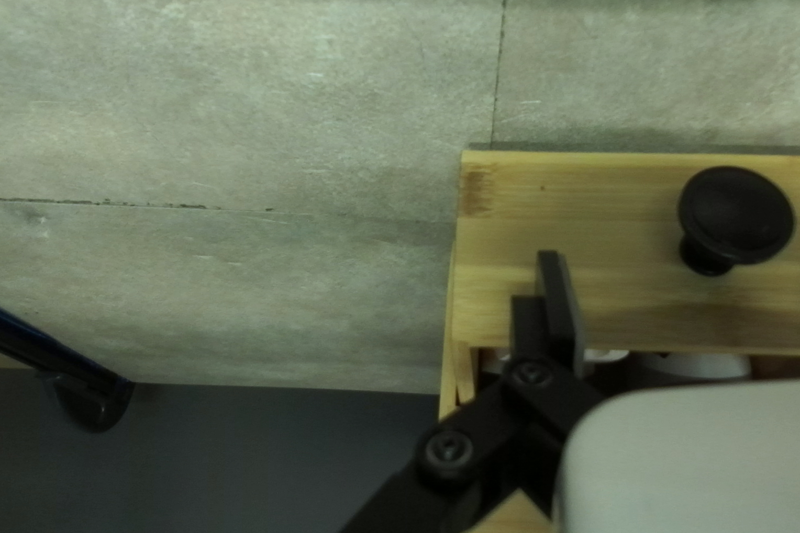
Q: The round black knob — how wide is it in reality? Use a full sentence.
A: The true width of the round black knob is 33 mm.
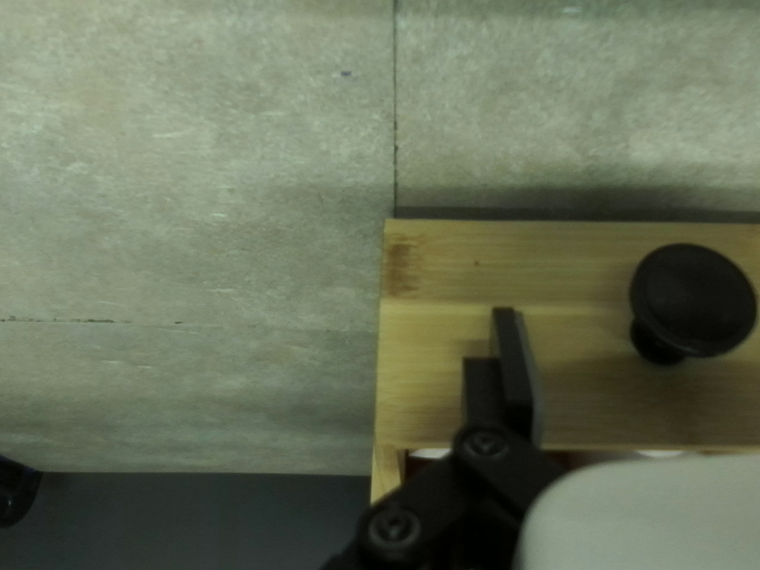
Q: The black knob — how wide is it in reality? Use a full sentence.
A: The true width of the black knob is 34 mm.
